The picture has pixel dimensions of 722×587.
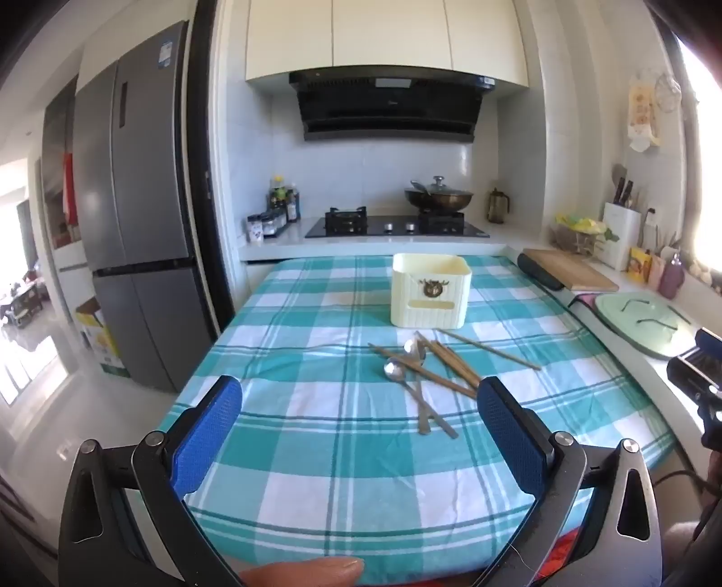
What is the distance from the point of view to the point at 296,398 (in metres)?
0.409

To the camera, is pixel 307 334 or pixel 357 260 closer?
pixel 307 334

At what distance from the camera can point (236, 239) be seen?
96.7 cm

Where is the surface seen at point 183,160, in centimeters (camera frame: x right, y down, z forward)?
(-62.7, -49.9, 76.5)

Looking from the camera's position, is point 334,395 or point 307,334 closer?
point 334,395

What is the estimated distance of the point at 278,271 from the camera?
90.2 centimetres

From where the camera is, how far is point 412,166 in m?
1.369

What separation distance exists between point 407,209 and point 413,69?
77.3 cm

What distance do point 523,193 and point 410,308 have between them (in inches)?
40.42

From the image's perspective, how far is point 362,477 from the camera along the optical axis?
11.21 inches

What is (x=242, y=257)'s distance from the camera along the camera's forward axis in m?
1.005

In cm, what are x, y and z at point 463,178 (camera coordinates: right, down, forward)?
(58.7, -67.6, 137.8)

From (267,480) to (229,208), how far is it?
35.46 inches

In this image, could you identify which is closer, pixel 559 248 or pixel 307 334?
pixel 307 334

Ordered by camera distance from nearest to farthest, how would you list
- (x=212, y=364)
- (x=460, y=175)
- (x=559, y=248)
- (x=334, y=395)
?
(x=334, y=395) < (x=212, y=364) < (x=559, y=248) < (x=460, y=175)

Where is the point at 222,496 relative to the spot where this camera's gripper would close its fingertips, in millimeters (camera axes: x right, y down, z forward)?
(-164, 204, 115)

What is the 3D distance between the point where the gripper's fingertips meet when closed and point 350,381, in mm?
330

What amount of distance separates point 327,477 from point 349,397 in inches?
5.68

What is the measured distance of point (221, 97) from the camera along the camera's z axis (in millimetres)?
697

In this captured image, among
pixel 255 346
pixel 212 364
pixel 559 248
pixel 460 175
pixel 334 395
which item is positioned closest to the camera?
pixel 334 395

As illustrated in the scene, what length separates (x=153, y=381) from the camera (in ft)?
4.210

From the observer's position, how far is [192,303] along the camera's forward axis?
1.024 meters

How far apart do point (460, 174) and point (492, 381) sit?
1.555 metres

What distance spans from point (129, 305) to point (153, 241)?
17.10 inches

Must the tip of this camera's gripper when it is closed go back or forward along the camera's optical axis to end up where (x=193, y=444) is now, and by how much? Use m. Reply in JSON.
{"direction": "back", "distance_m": 0.063}

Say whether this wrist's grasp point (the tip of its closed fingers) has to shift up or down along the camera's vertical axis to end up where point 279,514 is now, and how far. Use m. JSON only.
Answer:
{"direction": "down", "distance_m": 0.205}

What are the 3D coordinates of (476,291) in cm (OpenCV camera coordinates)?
(32.7, -2.0, 72.9)
